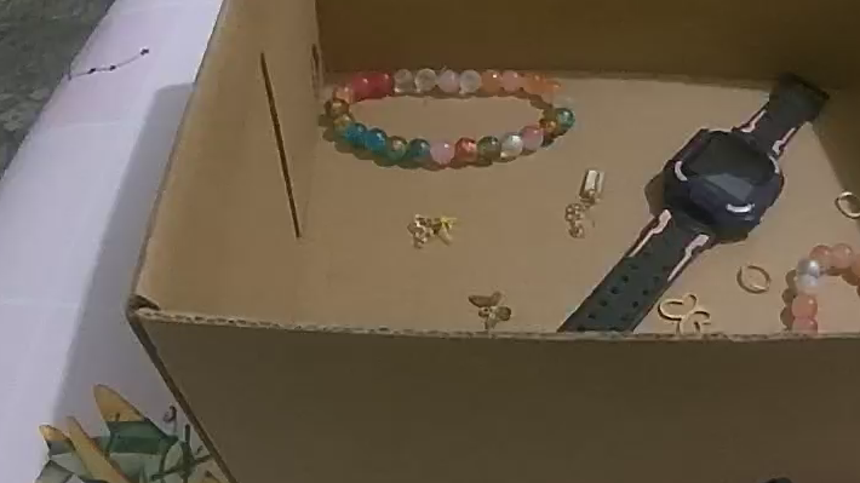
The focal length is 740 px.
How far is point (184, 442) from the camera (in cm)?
22.2
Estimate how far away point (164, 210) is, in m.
0.128
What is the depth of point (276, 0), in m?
0.215
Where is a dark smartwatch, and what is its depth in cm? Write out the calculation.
Pixel: (722, 179)
Edges: (662, 188), (733, 240)
Size in pixels = √((733 − 662)² + (240 − 188)²) = 88 px
Physical size ≈ 3.3 cm
Depth = focal length × physical size / size in pixels = 740 × 3.3 / 88 = 27.8 cm
